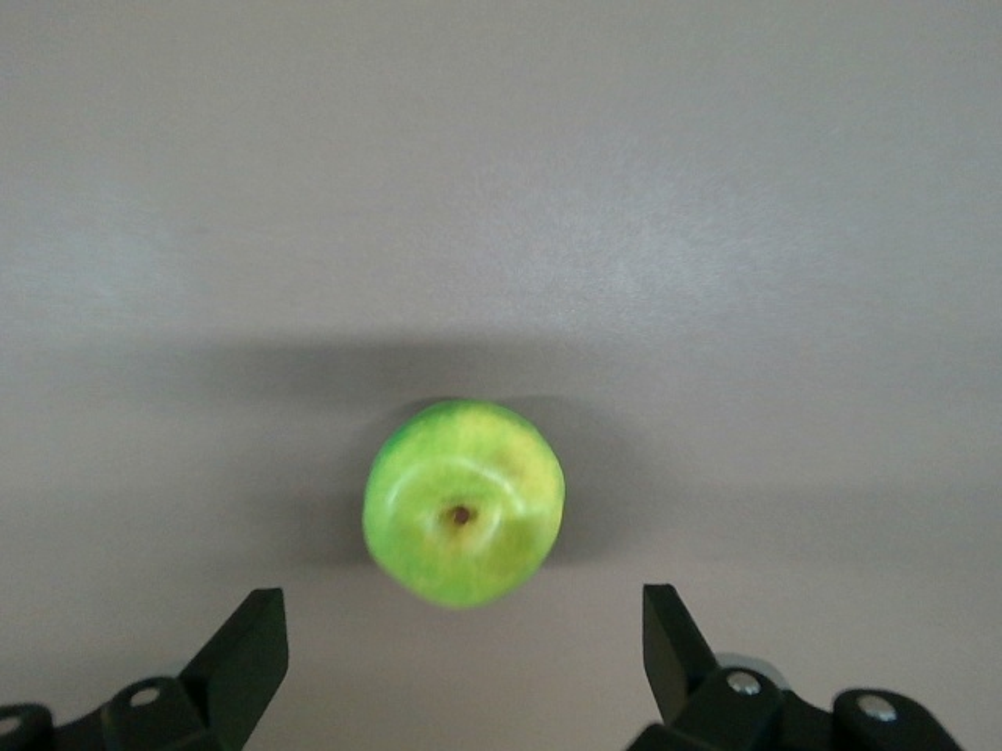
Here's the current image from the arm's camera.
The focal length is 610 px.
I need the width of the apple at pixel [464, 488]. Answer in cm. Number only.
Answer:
8
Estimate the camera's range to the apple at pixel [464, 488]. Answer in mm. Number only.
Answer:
224
